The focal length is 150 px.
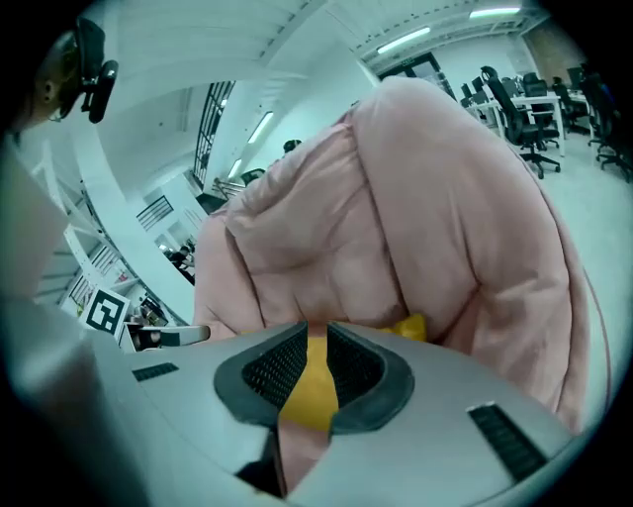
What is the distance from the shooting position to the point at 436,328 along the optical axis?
0.142 metres

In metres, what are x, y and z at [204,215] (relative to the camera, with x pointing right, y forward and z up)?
(-2.255, 2.508, 0.686)

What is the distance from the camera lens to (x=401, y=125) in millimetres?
122

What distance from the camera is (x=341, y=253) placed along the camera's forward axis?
0.820 feet

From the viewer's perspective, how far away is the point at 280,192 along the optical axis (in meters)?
0.256

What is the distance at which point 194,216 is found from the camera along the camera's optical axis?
2.563 metres

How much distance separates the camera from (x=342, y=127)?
0.204 m

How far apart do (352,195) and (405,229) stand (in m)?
0.101

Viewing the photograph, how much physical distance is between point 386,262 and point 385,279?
0.026m

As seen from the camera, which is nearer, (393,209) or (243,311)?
(393,209)

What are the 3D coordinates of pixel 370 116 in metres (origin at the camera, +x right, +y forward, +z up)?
(0.075, 0.162, 0.189)

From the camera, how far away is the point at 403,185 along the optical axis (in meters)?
0.145

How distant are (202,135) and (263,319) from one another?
5216 millimetres

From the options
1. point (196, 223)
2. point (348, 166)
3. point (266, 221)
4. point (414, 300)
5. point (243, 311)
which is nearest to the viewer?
point (414, 300)

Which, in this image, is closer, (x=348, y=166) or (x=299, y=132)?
(x=348, y=166)

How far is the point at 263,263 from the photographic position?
0.328 metres

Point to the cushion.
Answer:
(315, 381)

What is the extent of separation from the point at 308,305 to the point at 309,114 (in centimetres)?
377.4
